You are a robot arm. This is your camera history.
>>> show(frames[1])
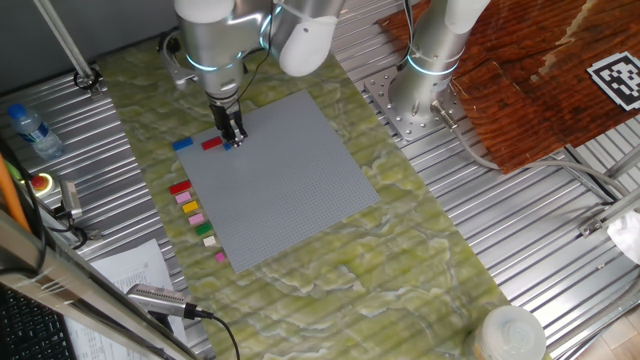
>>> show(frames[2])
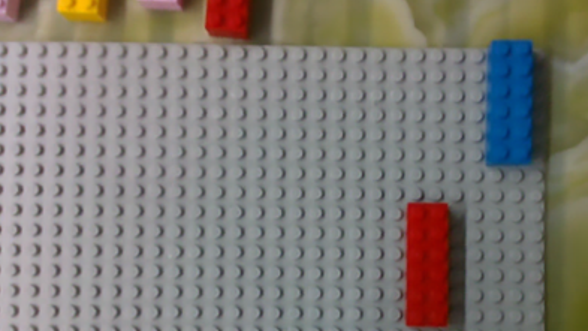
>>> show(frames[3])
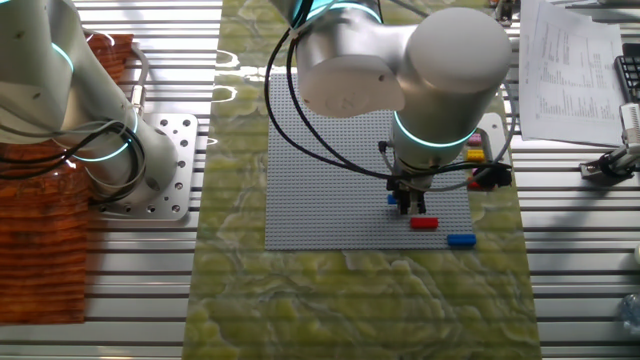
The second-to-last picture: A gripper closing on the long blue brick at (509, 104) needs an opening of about 1.8 centimetres.
